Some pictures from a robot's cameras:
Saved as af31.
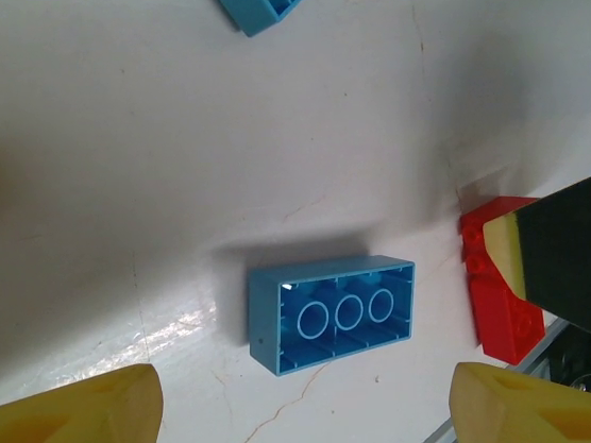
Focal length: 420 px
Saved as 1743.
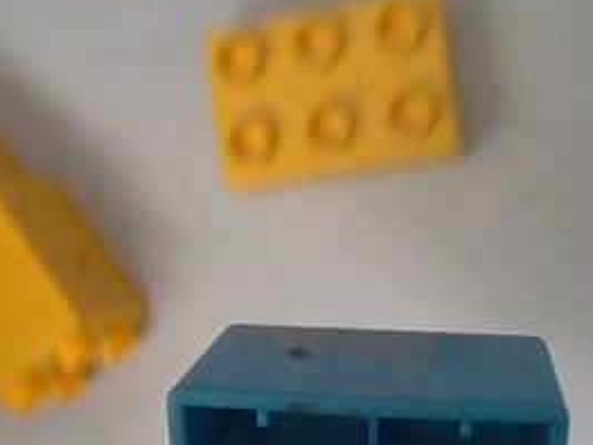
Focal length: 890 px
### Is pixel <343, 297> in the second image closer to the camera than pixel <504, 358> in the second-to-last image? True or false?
true

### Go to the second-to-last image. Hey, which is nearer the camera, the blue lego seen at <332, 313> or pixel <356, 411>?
blue lego seen at <332, 313>

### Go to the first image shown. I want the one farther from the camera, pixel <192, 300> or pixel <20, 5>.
pixel <192, 300>

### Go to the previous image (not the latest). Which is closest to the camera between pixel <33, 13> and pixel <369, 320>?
pixel <33, 13>

